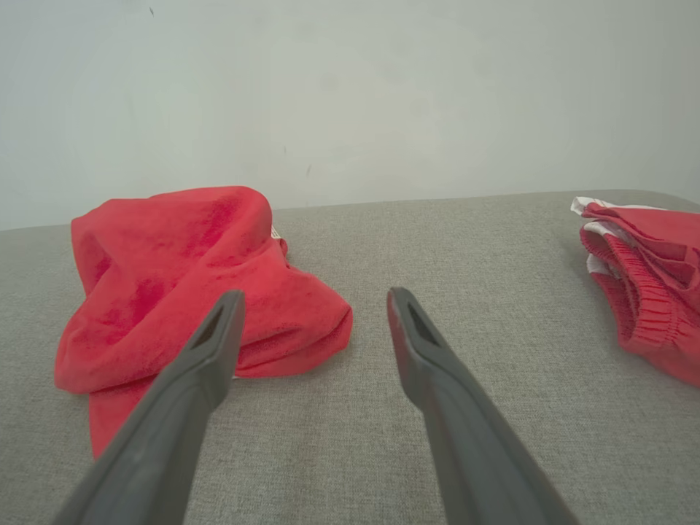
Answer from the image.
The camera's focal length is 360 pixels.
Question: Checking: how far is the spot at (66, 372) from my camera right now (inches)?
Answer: 6.9 inches

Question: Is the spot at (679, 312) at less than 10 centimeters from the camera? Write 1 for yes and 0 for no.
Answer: 0

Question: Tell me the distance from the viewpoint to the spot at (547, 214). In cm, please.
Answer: 37.7 centimeters

